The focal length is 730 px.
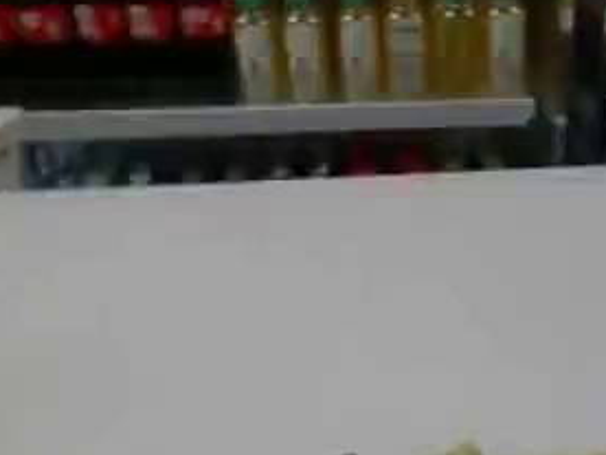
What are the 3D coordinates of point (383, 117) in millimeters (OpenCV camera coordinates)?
(120, -160, 1080)

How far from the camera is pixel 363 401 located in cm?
32.6

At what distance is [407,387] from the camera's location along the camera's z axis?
0.331m

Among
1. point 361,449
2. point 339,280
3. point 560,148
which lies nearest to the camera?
point 361,449

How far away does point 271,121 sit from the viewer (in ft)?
3.595

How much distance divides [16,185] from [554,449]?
77.7 cm

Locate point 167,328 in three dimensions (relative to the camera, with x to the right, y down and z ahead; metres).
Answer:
(-0.070, 0.054, 0.403)

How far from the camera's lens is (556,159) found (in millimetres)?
997

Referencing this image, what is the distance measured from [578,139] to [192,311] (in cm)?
73.3

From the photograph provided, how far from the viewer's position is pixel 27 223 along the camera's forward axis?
1.827 feet

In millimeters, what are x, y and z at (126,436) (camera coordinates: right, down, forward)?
(-74, 89, 321)

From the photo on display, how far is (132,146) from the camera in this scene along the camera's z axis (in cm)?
130.4

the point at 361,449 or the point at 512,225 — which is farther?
the point at 512,225

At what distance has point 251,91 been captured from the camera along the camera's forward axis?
1106mm

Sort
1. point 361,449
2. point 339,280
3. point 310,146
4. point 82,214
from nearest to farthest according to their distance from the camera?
point 361,449 < point 339,280 < point 82,214 < point 310,146

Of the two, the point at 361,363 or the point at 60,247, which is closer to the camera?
the point at 361,363

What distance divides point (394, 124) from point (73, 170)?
556mm

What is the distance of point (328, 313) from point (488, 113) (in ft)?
2.422

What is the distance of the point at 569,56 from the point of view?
0.942 metres

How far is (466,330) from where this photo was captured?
37.1cm

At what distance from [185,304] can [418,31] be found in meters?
0.742

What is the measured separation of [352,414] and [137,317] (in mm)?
151

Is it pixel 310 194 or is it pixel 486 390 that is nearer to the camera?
pixel 486 390
